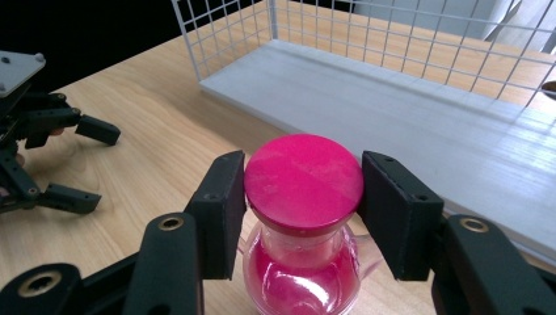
Of the surface at (527, 67) and the surface at (443, 238), the more remote from the camera is the surface at (527, 67).
